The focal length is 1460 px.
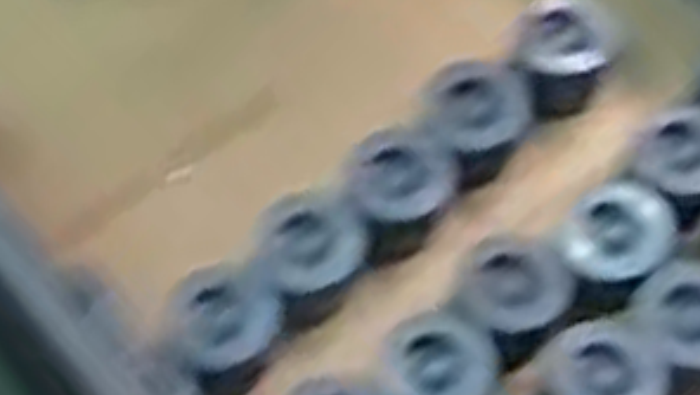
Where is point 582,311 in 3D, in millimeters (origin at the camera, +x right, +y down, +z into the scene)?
(186, 90, 1192)

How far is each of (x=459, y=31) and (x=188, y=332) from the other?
1.618 feet

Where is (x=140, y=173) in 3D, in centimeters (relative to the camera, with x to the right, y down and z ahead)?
(-19.8, -2.2, 137.1)

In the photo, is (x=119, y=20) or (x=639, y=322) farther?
(x=119, y=20)

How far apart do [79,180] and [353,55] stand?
318 mm

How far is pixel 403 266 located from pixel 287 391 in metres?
0.164

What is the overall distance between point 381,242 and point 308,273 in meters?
0.078

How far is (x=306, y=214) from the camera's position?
3.998 ft

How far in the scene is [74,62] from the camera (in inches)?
54.23

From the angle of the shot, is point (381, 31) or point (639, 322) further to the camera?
point (381, 31)

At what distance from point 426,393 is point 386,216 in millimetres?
165

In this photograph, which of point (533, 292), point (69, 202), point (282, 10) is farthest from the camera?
point (282, 10)

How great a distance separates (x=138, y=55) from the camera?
140.5 centimetres

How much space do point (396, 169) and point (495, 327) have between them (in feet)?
0.544

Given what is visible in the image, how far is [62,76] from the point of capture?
1.370m

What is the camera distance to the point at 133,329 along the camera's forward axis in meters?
1.154

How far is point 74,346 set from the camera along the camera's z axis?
35.13 inches

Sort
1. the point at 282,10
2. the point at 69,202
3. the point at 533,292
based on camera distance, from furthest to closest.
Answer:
1. the point at 282,10
2. the point at 69,202
3. the point at 533,292

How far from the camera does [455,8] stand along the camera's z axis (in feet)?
4.926

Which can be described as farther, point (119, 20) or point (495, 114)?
point (119, 20)

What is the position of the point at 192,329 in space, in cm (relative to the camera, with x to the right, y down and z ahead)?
(-12.6, 10.6, 116.9)

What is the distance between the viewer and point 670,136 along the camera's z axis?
4.059 ft

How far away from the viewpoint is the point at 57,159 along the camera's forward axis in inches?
52.73
